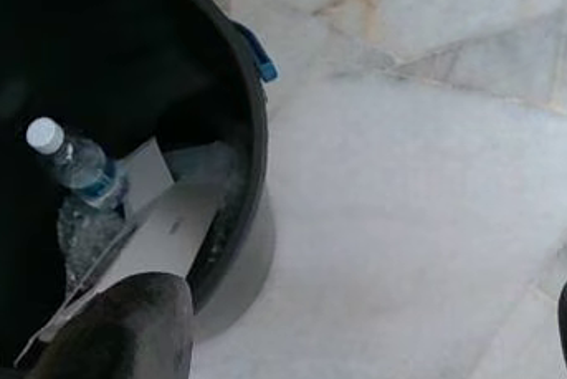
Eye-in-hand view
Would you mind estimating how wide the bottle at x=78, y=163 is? 4.8 centimeters, roughly.
